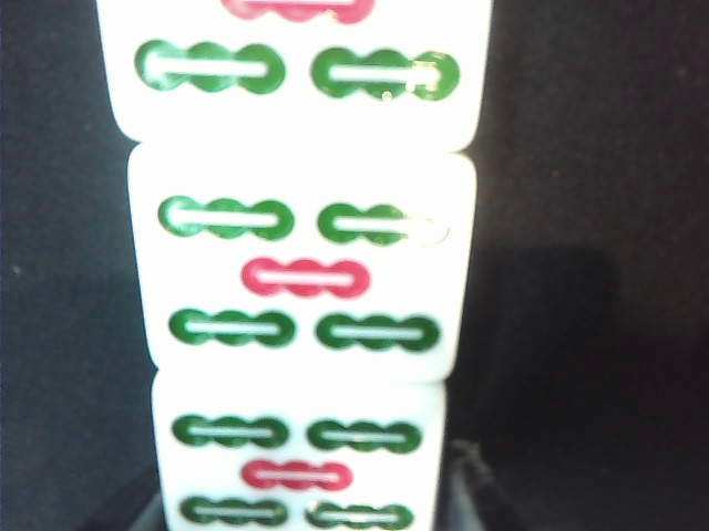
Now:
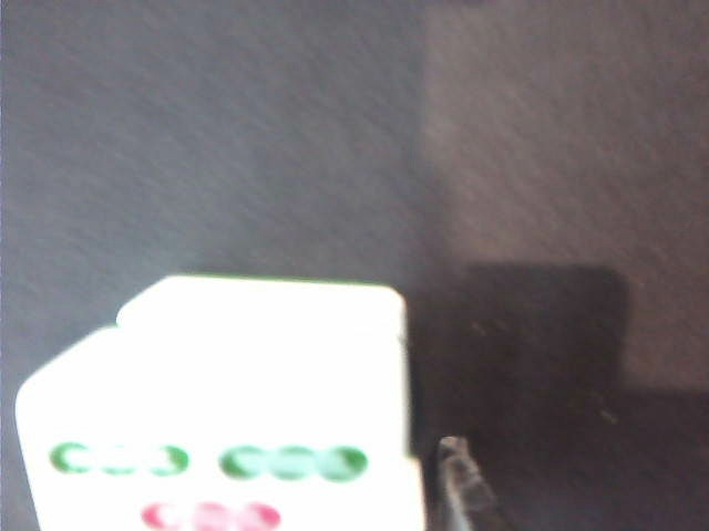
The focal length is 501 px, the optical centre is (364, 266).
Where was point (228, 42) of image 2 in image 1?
out of view
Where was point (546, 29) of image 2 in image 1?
out of view
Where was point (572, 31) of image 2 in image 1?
out of view
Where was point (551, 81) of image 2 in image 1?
out of view
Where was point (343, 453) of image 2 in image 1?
moved
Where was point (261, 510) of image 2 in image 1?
out of view
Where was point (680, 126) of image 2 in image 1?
out of view
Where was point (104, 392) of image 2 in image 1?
out of view
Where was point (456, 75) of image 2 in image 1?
out of view
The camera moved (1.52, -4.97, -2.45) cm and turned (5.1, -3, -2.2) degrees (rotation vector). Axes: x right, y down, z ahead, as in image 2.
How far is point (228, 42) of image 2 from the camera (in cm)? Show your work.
In image 1: out of view, so can't triangulate
Depth by eye ≈ 9.0 cm
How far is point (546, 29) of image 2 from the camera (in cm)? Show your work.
In image 1: out of view, so can't triangulate
Depth by eye ≈ 8.6 cm
